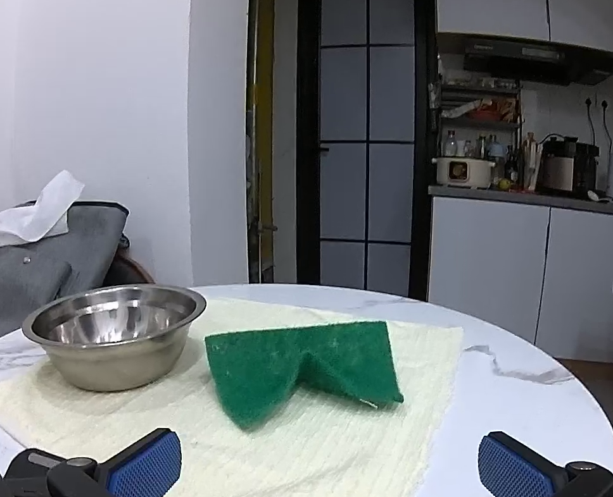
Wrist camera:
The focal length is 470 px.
Say which is more distant from the camera: the spot at pixel (135, 427) or the spot at pixel (220, 279).
spot at pixel (220, 279)
Estimate how far from the lens the spot at pixel (507, 12) is. Use m. Digits only.
1.669
Tell me: the spot at pixel (591, 144) or the spot at pixel (132, 198), which is nearer the camera?
spot at pixel (132, 198)
does the spot at pixel (337, 391) sit closer to the lens than the spot at pixel (306, 126) does
Write 1 for yes and 0 for no.
1
